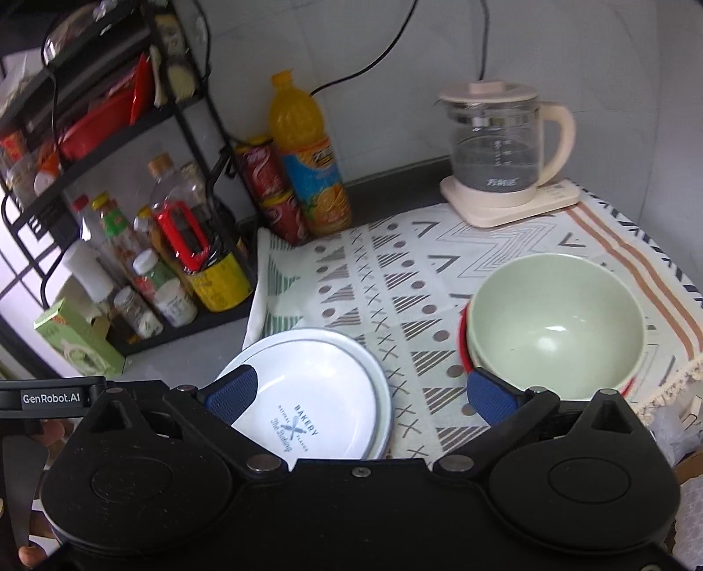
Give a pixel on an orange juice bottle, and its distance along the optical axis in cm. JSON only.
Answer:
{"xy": [308, 158], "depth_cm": 43.8}

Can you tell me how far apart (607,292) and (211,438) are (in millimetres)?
297

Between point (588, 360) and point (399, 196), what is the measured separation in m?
0.414

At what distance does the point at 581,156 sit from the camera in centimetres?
61.5

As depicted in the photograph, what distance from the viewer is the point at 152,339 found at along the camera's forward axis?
445mm

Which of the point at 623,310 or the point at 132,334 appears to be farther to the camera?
the point at 132,334

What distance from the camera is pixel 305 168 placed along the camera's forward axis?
448 millimetres

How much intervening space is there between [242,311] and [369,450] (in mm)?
288

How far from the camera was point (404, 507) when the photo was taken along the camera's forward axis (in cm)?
4.6

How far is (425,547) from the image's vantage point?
37 millimetres

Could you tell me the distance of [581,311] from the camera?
0.830 ft

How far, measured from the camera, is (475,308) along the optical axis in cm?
24.4

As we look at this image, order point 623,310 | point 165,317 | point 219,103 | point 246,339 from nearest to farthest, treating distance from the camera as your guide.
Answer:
point 623,310 < point 246,339 < point 219,103 < point 165,317

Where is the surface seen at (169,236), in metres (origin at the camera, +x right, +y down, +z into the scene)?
(-0.236, -0.065, 0.352)

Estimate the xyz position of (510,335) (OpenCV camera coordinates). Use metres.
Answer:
(0.137, 0.042, 0.278)

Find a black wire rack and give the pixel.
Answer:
(139, 129)

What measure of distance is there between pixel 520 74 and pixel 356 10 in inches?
13.01

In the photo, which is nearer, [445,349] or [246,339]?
[445,349]

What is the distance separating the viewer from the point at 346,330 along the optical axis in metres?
0.385
